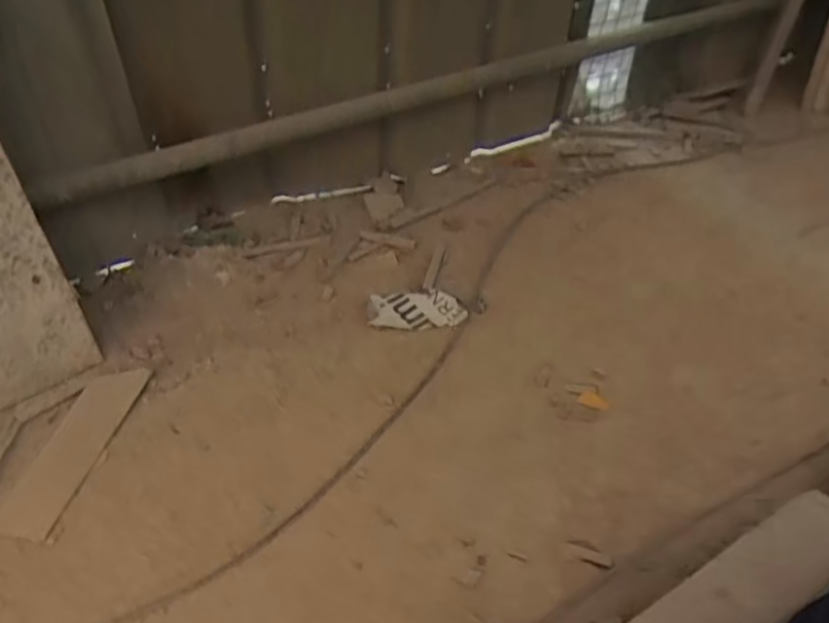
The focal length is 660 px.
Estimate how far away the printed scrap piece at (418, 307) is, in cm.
121.4
